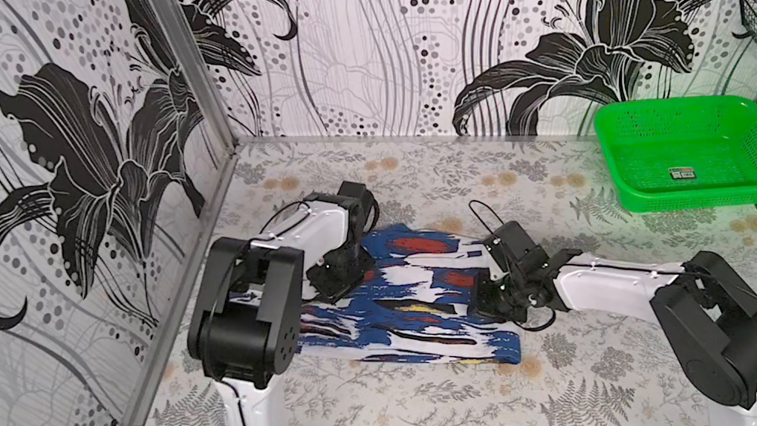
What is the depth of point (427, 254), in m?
1.02
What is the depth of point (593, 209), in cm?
111.5
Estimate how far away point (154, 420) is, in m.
0.85
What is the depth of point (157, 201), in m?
1.01
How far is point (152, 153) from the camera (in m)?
0.98
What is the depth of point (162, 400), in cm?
87.6
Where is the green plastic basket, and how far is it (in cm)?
(657, 159), 118.5 cm
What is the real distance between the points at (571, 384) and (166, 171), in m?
0.83
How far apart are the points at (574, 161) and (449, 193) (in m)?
0.29
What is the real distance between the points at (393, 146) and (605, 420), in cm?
70.9
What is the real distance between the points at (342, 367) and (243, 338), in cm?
40.7
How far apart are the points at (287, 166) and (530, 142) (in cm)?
54.7
